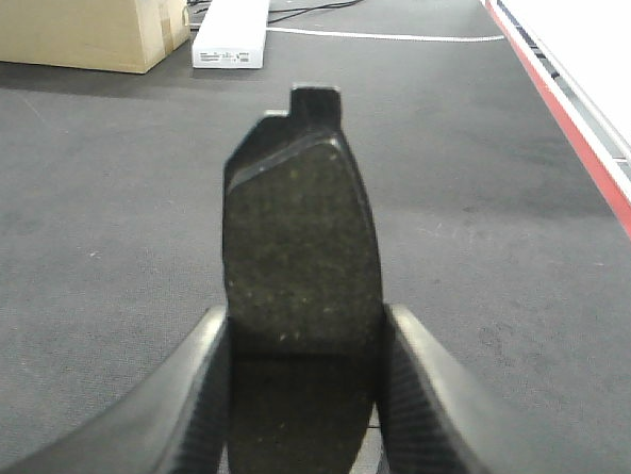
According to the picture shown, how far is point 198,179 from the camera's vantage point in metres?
0.71

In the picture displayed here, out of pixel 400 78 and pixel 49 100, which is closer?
pixel 49 100

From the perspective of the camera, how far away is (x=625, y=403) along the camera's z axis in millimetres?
449

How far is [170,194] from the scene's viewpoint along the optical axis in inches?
26.73

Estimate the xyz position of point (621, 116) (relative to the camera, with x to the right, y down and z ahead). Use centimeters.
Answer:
(45.0, -17.7, 78.2)

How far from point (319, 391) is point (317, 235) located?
0.04m

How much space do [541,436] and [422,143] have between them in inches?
30.44

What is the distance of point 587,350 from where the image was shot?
0.49 meters

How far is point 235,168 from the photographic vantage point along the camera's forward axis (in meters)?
0.11

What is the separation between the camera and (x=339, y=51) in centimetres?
115.4

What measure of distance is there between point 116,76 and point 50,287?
23.72 inches

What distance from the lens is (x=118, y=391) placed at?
44.3cm

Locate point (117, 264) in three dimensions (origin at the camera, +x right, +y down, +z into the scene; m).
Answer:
(-0.213, 0.030, 0.568)

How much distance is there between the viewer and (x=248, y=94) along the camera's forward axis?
3.119ft

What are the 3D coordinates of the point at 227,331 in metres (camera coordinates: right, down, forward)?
(-0.018, 0.020, 0.111)

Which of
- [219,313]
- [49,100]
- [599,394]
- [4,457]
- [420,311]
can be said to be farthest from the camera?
[49,100]

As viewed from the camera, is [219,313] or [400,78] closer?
[219,313]

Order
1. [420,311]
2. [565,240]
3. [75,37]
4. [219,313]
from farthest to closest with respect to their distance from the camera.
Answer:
1. [75,37]
2. [565,240]
3. [420,311]
4. [219,313]

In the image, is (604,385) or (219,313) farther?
(604,385)

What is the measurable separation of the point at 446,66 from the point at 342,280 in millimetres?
1073

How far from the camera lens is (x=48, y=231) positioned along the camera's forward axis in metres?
0.61

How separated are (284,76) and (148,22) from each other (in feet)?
0.90

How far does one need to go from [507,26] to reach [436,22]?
0.564ft
